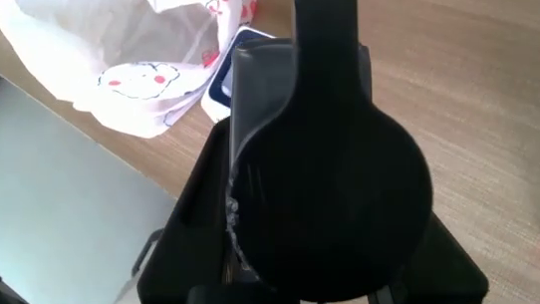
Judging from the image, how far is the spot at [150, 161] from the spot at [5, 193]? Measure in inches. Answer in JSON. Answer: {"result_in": 62.8}
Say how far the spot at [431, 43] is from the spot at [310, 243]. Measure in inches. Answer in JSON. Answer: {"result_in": 16.1}
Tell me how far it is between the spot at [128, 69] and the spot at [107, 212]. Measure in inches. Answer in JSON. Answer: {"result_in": 47.8}
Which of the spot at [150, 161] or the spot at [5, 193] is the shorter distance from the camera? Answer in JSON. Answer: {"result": "spot at [150, 161]"}
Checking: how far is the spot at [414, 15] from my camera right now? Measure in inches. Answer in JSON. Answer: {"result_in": 16.0}
